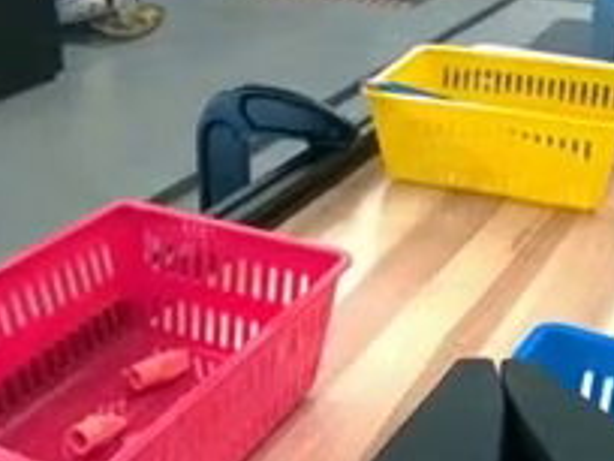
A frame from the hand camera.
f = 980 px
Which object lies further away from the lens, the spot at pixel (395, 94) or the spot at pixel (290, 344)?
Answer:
the spot at pixel (395, 94)
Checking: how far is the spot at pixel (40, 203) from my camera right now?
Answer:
260.3 cm
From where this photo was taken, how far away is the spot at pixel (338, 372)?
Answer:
39.9 cm
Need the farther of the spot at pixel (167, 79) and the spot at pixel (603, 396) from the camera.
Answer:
the spot at pixel (167, 79)
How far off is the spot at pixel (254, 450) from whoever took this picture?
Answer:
35.5 cm
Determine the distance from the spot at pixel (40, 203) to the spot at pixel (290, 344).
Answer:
235.4 cm
